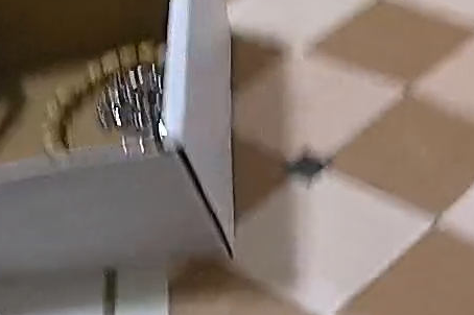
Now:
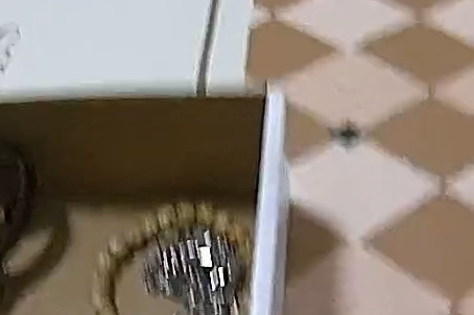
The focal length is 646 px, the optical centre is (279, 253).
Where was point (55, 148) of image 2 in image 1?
out of view
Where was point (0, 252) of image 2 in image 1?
out of view
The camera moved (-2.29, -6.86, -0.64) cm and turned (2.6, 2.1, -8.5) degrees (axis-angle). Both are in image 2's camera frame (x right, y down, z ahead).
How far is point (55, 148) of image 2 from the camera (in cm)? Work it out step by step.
In image 1: out of view, so can't triangulate
Depth ≈ 26.4 cm
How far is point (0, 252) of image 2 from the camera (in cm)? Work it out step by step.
In image 1: out of view, so can't triangulate
Depth ≈ 26.0 cm
